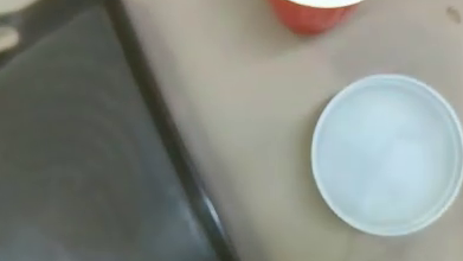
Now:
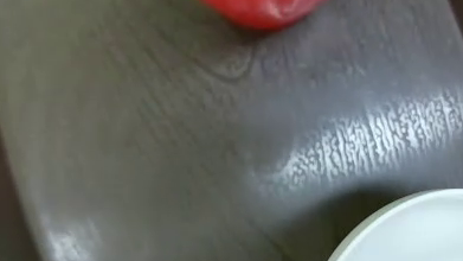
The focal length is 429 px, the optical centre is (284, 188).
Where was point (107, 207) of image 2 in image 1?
out of view
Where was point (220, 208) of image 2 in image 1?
out of view
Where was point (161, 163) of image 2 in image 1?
out of view
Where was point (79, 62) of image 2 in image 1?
out of view
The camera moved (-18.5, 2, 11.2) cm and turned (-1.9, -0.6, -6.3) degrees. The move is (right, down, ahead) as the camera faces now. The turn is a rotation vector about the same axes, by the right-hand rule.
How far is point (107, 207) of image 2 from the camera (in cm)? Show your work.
In image 1: out of view, so can't triangulate
Estimated depth ≈ 19.1 cm
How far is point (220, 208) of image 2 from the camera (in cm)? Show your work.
In image 1: out of view, so can't triangulate
Estimated depth ≈ 19.8 cm
